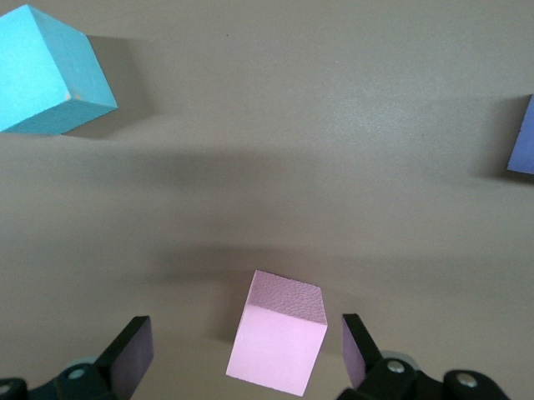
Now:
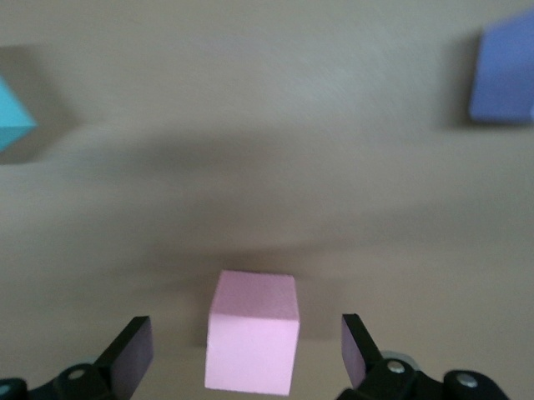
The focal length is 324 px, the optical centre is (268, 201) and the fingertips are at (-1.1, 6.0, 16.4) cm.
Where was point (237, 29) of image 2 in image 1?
[315, 57]
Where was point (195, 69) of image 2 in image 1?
[270, 84]
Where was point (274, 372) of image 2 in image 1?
[294, 370]
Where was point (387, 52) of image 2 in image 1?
[442, 99]
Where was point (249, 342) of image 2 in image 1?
[277, 338]
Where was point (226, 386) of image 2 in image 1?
[246, 376]
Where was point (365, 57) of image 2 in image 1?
[421, 100]
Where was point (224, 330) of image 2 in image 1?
[255, 322]
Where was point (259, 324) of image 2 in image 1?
[290, 322]
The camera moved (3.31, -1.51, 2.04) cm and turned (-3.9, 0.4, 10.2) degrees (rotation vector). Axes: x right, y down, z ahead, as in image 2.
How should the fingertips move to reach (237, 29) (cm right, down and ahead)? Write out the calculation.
Same point in image 1: (315, 57)
Lens distortion: small
Corrected for the turn = (315, 57) rotated by (3.9, -0.4, -10.2) degrees = (285, 24)
Parallax in x = 285 − 237 = 48 px
Pixels from centre = 285 − 268 = 17 px
Depth = (focal length × move right − pixels from centre × move ahead) ÷ parallax = (324 × 3.31 − 17 × 2.04) ÷ 48 = (1072.44 − 34.68) ÷ 48 = 1037.76 ÷ 48 = 21.6 cm
Right of the camera = (x − centre x) × depth ÷ focal length = (237 − 268) × 21.6 ÷ 324 = -2.1 cm
Down from the camera = (y − centre y) × depth ÷ focal length = (29 − 201) × 21.6 ÷ 324 = -11.5 cm
From the fingertips = (right, down, depth) − fingertips = (-2.1, -11.5, 21.6) − (-1.1, 6.0, 16.4) = (-1.0, -17.5, 5.2) cm
Is that point where the fingertips would close? no
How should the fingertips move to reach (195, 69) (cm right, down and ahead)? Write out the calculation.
Same point in image 1: (270, 84)
Lens distortion: small
Corrected for the turn = (270, 84) rotated by (3.9, -0.4, -10.2) degrees = (244, 60)
Parallax in x = 244 − 195 = 49 px
Pixels from centre = 244 − 268 = -24 px
Depth = (focal length × move right − pixels from centre × move ahead) ÷ parallax = (324 × 3.31 − (-24) × 2.04) ÷ 49 = (1072.44 − (-48.96)) ÷ 49 = 1121.4 ÷ 49 = 22.9 cm
Right of the camera = (x − centre x) × depth ÷ focal length = (195 − 268) × 22.9 ÷ 324 = -5.2 cm
Down from the camera = (y − centre y) × depth ÷ focal length = (69 − 201) × 22.9 ÷ 324 = -9.3 cm
From the fingertips = (right, down, depth) − fingertips = (-5.2, -9.3, 22.9) − (-1.1, 6.0, 16.4) = (-4.1, -15.3, 6.5) cm
Is that point where the fingertips would close? no
